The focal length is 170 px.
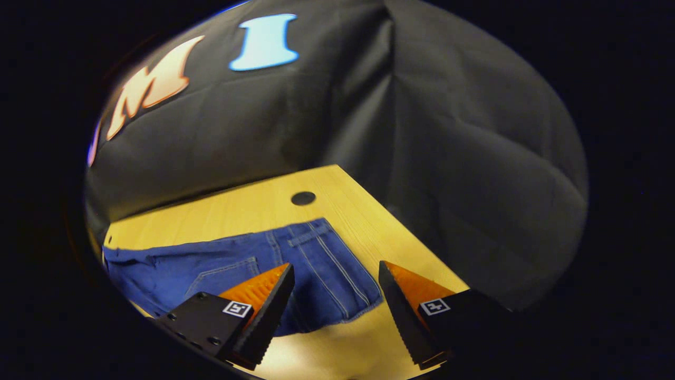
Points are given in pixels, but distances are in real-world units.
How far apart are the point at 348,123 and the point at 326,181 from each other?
21.0cm

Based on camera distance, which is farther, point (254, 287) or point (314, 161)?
point (314, 161)

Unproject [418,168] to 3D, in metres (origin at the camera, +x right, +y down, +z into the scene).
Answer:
(0.278, -0.100, 0.530)

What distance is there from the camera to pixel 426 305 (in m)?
0.06

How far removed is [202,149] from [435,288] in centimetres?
46.4

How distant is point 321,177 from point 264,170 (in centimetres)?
15.0

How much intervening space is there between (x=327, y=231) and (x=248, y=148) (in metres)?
0.29

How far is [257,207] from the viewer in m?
0.33

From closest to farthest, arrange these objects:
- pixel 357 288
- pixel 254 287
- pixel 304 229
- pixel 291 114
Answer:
1. pixel 254 287
2. pixel 357 288
3. pixel 304 229
4. pixel 291 114

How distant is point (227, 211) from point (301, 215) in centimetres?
17.4

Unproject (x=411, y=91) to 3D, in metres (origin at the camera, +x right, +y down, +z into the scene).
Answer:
(0.236, -0.378, 0.411)

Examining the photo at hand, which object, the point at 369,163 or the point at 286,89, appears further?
the point at 369,163

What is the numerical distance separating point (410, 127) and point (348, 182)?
320mm

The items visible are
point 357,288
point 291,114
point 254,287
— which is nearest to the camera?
point 254,287

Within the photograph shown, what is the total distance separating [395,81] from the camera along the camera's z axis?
427mm

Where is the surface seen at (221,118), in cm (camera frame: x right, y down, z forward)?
(-25.2, -18.5, 26.3)

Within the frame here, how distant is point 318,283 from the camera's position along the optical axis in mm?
172

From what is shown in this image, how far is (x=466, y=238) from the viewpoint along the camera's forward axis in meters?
0.43

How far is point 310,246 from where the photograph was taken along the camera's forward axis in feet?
0.75

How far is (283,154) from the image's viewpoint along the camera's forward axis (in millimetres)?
405

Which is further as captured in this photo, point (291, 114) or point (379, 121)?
point (379, 121)

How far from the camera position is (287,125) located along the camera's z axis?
0.36 m

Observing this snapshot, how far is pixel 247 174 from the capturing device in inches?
15.13
